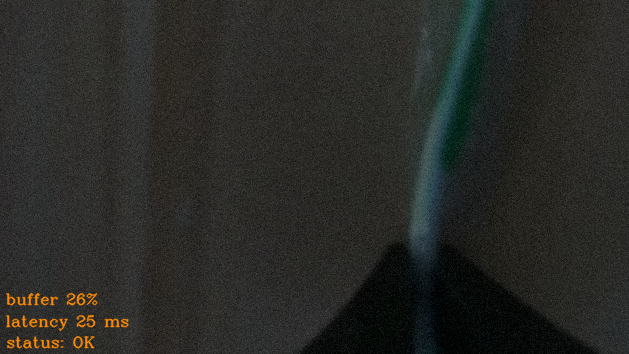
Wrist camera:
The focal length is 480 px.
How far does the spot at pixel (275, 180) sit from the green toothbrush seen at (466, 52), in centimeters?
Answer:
Around 4.2 centimeters, point to point.
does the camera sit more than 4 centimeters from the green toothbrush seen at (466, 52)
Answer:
Yes
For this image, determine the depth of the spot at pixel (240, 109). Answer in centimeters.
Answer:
The spot at pixel (240, 109) sits about 8.8 centimeters away.
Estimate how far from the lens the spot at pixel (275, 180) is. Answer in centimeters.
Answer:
Roughly 9.1 centimeters.
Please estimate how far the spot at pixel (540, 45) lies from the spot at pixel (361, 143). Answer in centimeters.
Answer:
Somewhere around 3.6 centimeters.
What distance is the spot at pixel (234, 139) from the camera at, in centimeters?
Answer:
Estimated at 8.9 centimeters.
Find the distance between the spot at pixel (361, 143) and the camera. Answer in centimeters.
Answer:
Depth: 8.8 centimeters.
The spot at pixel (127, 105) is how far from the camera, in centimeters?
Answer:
Roughly 8.9 centimeters.
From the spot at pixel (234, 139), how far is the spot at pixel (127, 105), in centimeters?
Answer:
The distance is about 1.9 centimeters.
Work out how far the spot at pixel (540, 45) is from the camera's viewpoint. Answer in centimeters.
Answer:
Looks like 8.1 centimeters.
